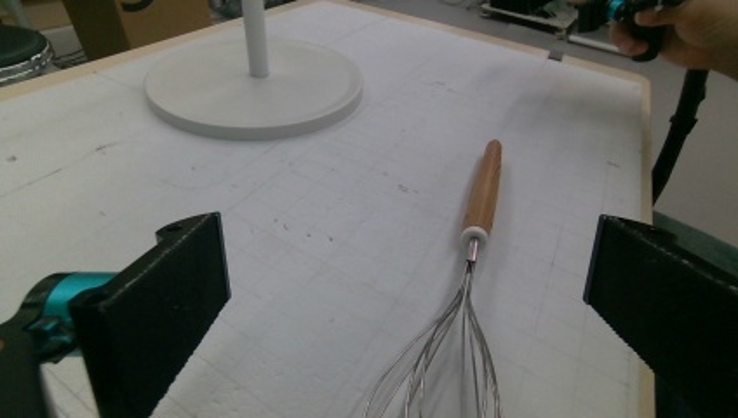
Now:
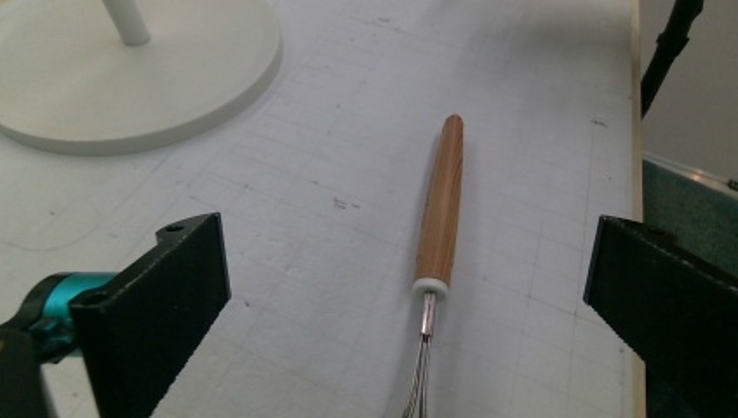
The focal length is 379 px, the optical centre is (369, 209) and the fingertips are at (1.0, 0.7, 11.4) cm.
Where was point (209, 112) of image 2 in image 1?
[309, 120]
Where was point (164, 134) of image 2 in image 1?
[275, 130]
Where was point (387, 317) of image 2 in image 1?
[438, 261]
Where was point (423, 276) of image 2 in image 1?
[470, 225]
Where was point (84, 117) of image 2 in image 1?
[221, 113]
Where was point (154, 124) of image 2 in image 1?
[269, 123]
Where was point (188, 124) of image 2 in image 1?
[293, 126]
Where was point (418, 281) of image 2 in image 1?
[465, 230]
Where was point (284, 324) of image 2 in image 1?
[358, 254]
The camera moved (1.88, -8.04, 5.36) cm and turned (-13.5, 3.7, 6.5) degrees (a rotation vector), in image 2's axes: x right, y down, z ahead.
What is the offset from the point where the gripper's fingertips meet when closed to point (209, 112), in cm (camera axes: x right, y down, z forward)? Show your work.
In image 1: (309, 120)
Lens distortion: small
Corrected for the turn = (309, 120) rotated by (13.5, -3.7, -6.5) degrees = (261, 26)
Shift in y = 26 - 112 = -86 px
Pixels from centre = 26 - 209 = -183 px
Depth = (focal length * move down - pixels from centre * move ahead) / shift = (379 * (-8.04) - (-183) * 5.36) / (-86) = (-3047.16 - (-980.88)) / (-86) = -2066.28 / (-86) = 24.0 cm
Right of the camera = (x - centre x) * depth / focal length = (209 - 369) * 24.0 / 379 = -10.1 cm
Down from the camera = (y - centre y) * depth / focal length = (112 - 209) * 24.0 / 379 = -6.1 cm
From the fingertips = (right, down, depth) - fingertips = (-10.1, -6.1, 24.0) - (1.0, 0.7, 11.4) = (-11.1, -6.8, 12.6) cm
Between the fingers? no
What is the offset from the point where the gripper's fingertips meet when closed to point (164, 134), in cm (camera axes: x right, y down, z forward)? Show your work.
In image 1: (275, 130)
Lens distortion: small
Corrected for the turn = (275, 130) rotated by (13.5, -3.7, -6.5) degrees = (225, 42)
Shift in y = 42 - 134 = -92 px
Pixels from centre = 42 - 209 = -167 px
Depth = (focal length * move down - pixels from centre * move ahead) / shift = (379 * (-8.04) - (-167) * 5.36) / (-92) = (-3047.16 - (-895.12)) / (-92) = -2152.04 / (-92) = 23.4 cm
Right of the camera = (x - centre x) * depth / focal length = (164 - 369) * 23.4 / 379 = -12.7 cm
Down from the camera = (y - centre y) * depth / focal length = (134 - 209) * 23.4 / 379 = -4.6 cm
From the fingertips = (right, down, depth) - fingertips = (-12.7, -4.6, 23.4) - (1.0, 0.7, 11.4) = (-13.7, -5.3, 12.0) cm
Between the fingers? no
